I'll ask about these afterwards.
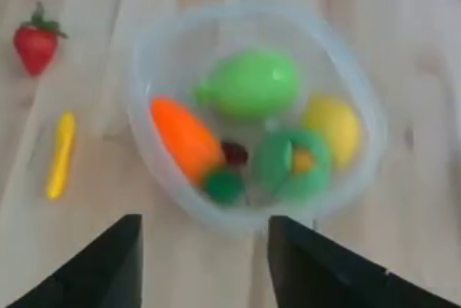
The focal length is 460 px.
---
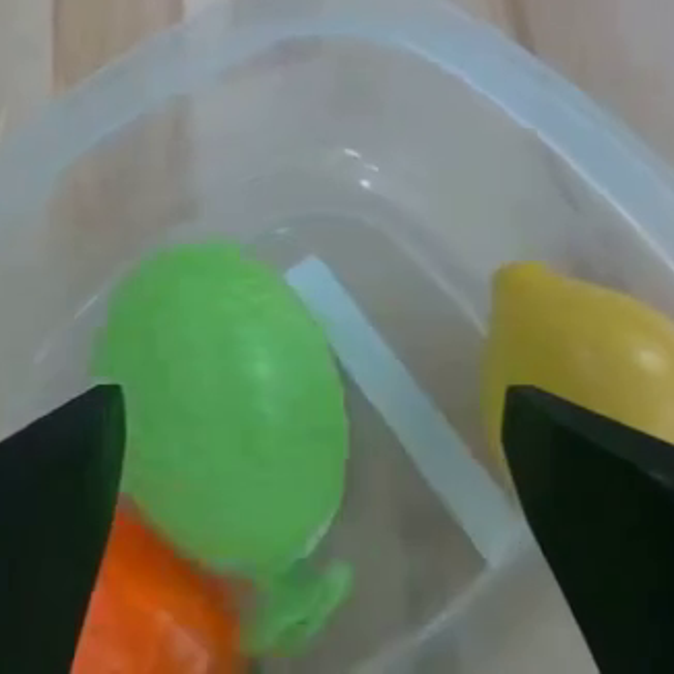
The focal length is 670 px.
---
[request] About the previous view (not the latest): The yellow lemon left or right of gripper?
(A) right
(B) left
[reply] (A) right
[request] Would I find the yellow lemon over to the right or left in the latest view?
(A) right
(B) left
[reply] (A) right
